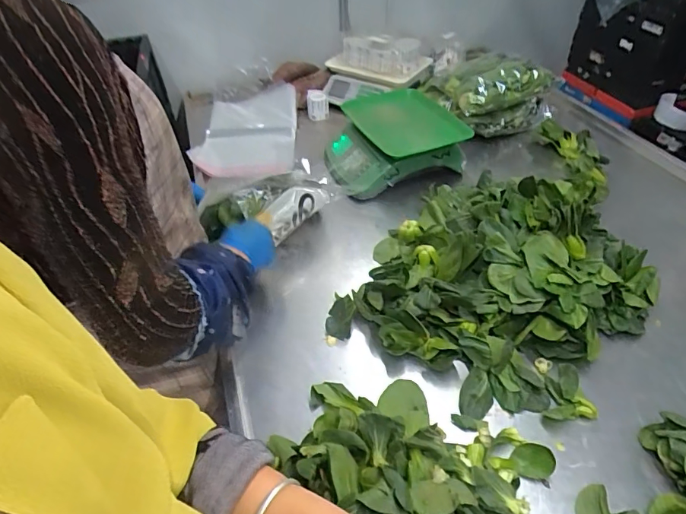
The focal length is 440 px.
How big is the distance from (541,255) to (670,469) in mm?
329

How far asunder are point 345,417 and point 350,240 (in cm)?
41.4

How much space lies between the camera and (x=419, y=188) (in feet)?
3.465

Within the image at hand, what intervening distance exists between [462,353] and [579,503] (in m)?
0.225

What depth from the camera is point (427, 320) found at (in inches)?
28.21

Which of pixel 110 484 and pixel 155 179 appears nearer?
pixel 110 484

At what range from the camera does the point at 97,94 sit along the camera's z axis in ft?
1.191

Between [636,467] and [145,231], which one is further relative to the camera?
[636,467]

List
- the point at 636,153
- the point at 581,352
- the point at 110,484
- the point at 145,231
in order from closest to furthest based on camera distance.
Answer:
the point at 110,484
the point at 145,231
the point at 581,352
the point at 636,153

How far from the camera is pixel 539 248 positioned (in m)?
0.729

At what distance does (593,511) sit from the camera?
52.5cm

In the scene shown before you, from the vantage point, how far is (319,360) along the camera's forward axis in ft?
2.313

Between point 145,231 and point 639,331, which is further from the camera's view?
point 639,331

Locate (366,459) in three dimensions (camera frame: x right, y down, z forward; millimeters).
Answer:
(30, 251, 551)

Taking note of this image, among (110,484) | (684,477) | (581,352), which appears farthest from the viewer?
(581,352)

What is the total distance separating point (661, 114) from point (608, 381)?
4.305ft

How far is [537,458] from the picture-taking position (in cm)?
56.6

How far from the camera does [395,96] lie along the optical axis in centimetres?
110.1

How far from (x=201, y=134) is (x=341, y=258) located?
1.910 feet

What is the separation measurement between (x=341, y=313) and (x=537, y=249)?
1.114 feet

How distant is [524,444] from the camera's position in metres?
0.580

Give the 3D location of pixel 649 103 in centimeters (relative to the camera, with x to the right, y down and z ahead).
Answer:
(114.4, -57.4, 165.6)

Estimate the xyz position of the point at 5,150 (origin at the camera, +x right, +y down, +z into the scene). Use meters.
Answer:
(-0.265, -0.084, 0.349)
